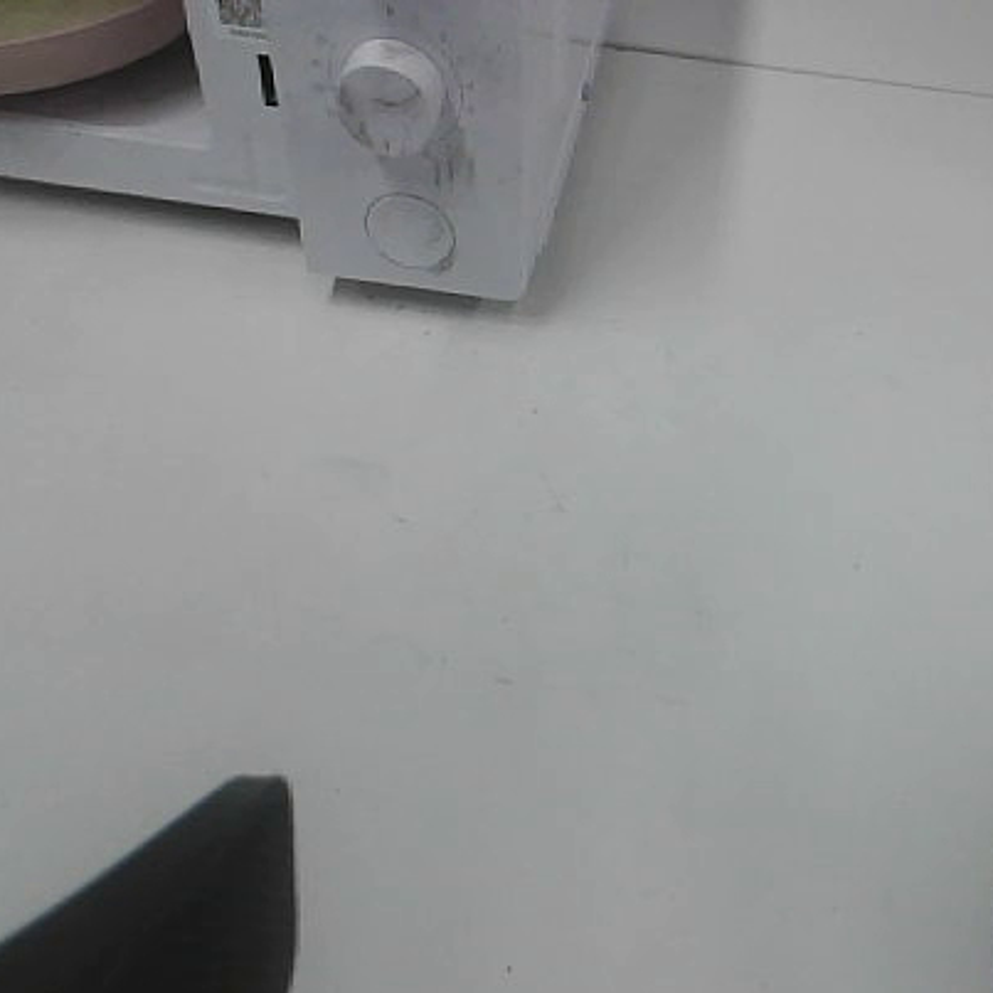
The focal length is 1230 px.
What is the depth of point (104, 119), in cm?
52.8
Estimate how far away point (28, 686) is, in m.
0.407
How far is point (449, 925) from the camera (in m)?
0.365
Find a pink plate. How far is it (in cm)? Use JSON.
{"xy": [33, 62], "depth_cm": 50.7}
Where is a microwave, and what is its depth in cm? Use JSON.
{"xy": [405, 129], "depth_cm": 44.1}
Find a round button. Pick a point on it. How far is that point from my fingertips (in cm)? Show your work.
Where the fingertips would meet: at (657, 864), depth ≈ 12.0 cm
Round button: at (412, 232), depth ≈ 49.6 cm
Ahead = object depth − fingertip depth = 49.6 − 12.0 = 37.6 cm
Right of the fingertips ≈ -9.8 cm
Down from the fingertips ≈ -15.6 cm
Distance = √(ahead² + right² + down²) = √(37.6² + (-9.8)² + (-15.6)²) = 41.9 cm
